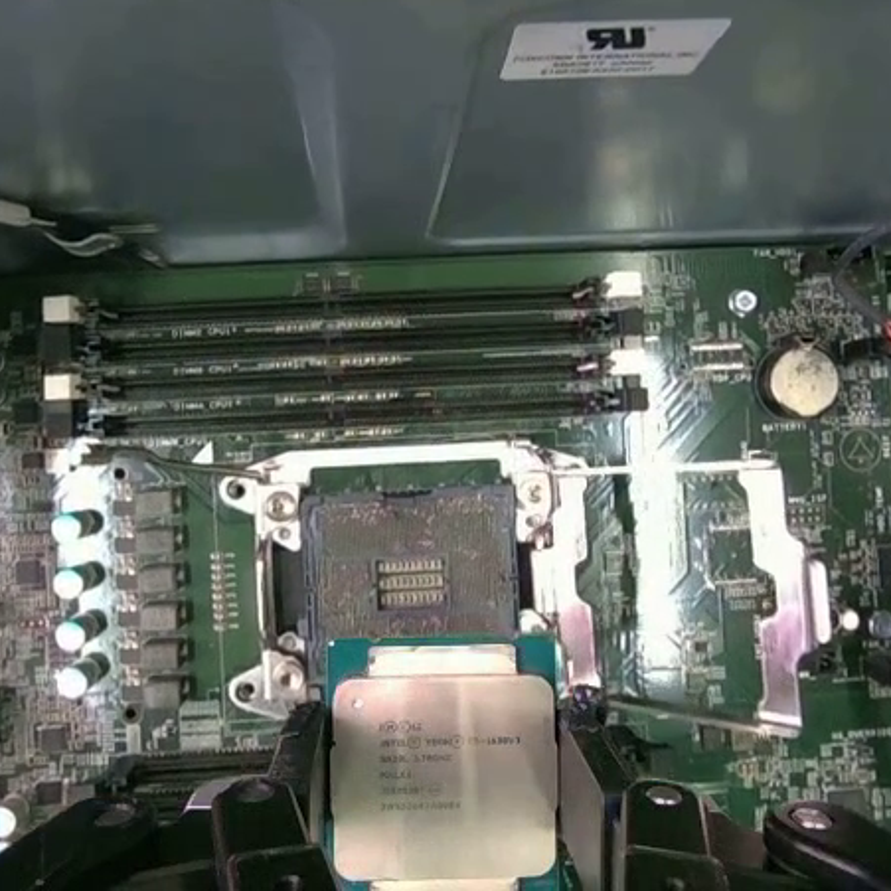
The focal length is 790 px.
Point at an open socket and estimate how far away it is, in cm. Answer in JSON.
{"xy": [409, 571], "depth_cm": 21.7}
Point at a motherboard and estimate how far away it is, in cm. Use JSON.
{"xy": [716, 358], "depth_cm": 22.5}
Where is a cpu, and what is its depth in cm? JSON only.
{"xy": [443, 757], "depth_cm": 14.8}
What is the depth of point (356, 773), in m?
0.15
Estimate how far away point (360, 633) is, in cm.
21.6
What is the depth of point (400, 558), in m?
0.22
